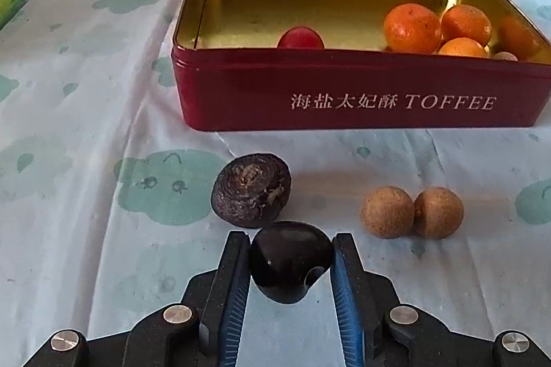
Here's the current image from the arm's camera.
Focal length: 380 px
Compared to 0.01 m, is the smooth dark chestnut wider? Format: JSON
Answer: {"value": true}
Which is farther out, the red TOFFEE tin or the smooth dark chestnut? Format: JSON
Answer: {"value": "red TOFFEE tin"}
